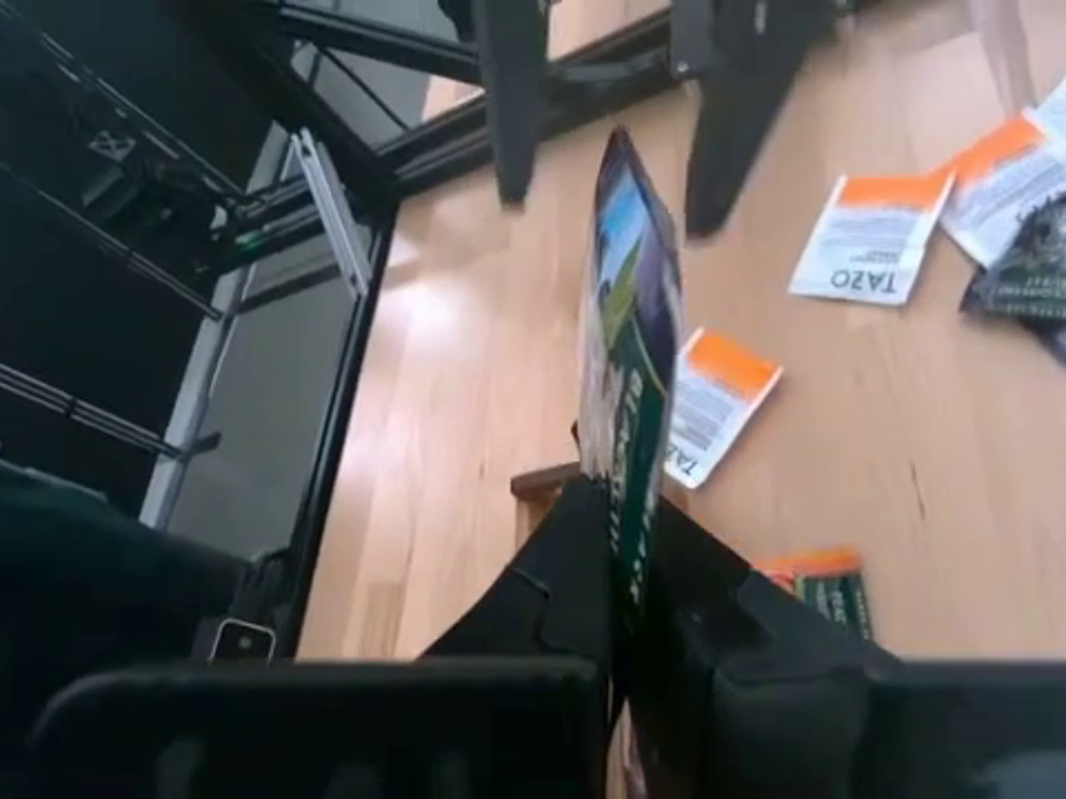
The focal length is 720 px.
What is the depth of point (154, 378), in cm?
241.9
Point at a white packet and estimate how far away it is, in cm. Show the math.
Position in the image: (865, 254)
Edge pixels: (823, 215), (925, 254)
Span in the image = sqrt((925 - 823)^2 + (254 - 215)^2) = 109 px
Actual span ≈ 6.2 cm
Depth = focal length * actual span / span in the image = 720 * 6.2 / 109 = 41.0 cm
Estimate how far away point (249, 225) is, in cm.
81.3
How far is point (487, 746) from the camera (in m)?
0.035
